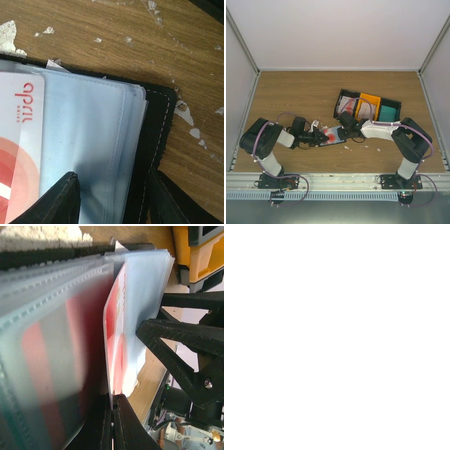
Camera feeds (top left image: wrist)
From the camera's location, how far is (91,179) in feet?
0.305

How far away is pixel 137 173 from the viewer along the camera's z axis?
9.6cm

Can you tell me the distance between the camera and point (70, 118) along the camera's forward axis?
0.309 feet

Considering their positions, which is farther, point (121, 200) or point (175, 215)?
point (121, 200)

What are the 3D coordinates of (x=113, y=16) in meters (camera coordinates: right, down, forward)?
(0.001, -0.047, 0.099)

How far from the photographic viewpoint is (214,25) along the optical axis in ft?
0.296

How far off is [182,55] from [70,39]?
0.057m

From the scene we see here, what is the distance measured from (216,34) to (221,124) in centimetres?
4.1

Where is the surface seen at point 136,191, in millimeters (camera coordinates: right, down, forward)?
(12, 39, 96)

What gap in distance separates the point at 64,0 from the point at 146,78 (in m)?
0.060

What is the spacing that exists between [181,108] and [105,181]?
0.050 meters

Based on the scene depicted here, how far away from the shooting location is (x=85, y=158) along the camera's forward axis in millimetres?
93

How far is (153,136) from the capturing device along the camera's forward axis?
0.095m

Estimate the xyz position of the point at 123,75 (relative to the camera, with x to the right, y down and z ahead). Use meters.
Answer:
(0.006, -0.018, 0.099)

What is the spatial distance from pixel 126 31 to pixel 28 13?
5.5 centimetres

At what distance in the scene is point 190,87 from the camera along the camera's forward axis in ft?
0.304

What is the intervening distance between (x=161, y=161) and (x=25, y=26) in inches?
3.98

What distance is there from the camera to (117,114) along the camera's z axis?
89 mm

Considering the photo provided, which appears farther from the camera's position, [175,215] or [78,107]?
[78,107]

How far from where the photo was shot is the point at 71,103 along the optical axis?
9.4 centimetres
